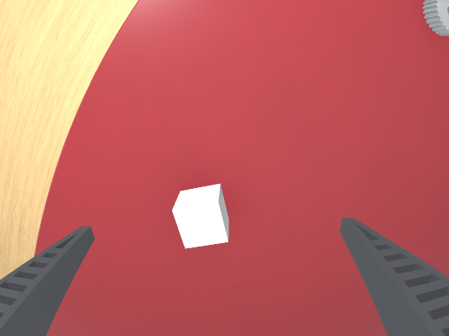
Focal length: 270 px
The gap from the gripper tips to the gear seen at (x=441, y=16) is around 9 inches.
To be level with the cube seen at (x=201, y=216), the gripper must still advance 3 inches.
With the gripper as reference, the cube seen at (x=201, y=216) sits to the left.
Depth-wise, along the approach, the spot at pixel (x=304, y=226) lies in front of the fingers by 4 inches.
